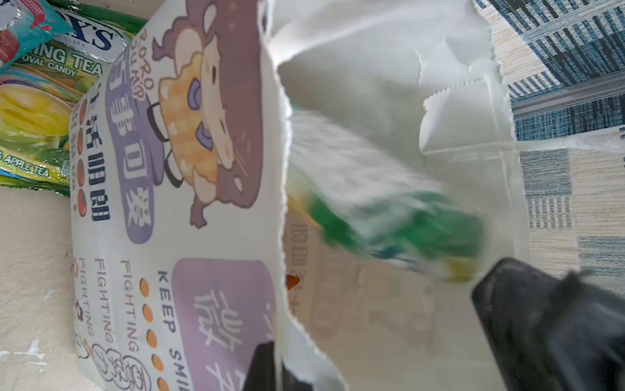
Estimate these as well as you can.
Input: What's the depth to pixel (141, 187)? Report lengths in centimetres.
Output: Its depth is about 12.3 centimetres.
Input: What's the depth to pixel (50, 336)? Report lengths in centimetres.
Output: Its depth is about 24.2 centimetres.
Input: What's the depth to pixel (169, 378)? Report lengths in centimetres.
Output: Its depth is about 12.4 centimetres.
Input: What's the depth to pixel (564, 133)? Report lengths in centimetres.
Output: Its depth is about 82.0 centimetres.
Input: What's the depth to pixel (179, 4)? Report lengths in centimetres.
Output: Its depth is about 9.3 centimetres.
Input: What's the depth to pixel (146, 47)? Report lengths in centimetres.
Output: Its depth is about 11.0 centimetres.
